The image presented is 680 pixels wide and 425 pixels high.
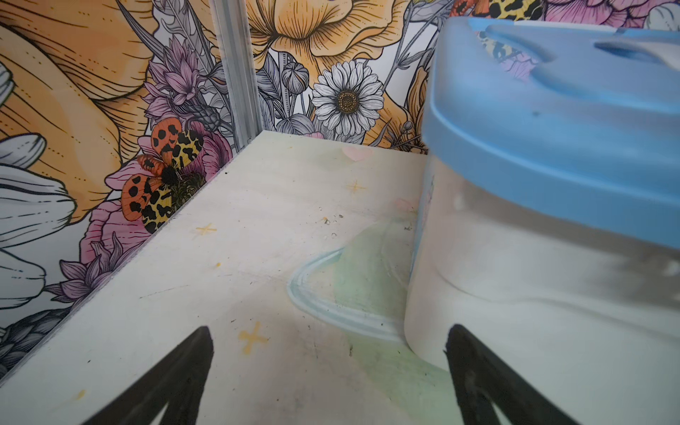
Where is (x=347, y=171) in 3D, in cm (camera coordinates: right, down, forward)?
(2.3, -4.9, 36.1)

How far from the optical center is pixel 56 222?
22.2cm

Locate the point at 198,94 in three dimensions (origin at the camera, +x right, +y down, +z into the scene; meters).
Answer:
(-0.204, -0.157, 0.362)

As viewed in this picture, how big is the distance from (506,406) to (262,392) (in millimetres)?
151

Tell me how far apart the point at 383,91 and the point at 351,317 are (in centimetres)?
34.3

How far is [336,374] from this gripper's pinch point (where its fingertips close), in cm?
10.0

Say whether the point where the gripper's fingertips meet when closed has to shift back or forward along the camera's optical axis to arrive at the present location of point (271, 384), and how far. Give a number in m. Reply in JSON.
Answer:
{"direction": "forward", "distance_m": 0.072}

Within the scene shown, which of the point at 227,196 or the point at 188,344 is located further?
the point at 227,196

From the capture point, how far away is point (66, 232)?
0.23 meters

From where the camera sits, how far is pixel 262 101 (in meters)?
0.47

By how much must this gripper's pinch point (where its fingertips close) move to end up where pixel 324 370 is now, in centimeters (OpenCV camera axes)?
(-0.6, 6.2, 7.8)

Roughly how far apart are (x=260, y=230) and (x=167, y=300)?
102mm

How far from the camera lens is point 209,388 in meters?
0.16

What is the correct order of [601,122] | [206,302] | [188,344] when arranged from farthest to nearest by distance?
[206,302]
[188,344]
[601,122]

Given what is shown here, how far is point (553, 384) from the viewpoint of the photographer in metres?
0.12

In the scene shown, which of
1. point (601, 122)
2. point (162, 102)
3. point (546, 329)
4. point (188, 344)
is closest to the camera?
point (601, 122)

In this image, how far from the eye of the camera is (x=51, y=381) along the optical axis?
165mm

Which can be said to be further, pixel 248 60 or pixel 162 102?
pixel 248 60

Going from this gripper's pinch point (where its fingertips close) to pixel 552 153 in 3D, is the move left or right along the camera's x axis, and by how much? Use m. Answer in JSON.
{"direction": "right", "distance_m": 0.047}

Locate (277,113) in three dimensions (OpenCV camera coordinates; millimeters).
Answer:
(-109, -171, 472)

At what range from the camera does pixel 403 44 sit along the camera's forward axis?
35.9cm

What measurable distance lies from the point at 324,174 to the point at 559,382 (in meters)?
0.29

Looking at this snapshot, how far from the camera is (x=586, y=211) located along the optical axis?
0.05 m

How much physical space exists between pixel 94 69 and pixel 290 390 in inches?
12.76

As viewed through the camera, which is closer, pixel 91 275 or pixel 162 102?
pixel 91 275

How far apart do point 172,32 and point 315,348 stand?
1.262 feet

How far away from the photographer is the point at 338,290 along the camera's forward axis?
0.22 meters
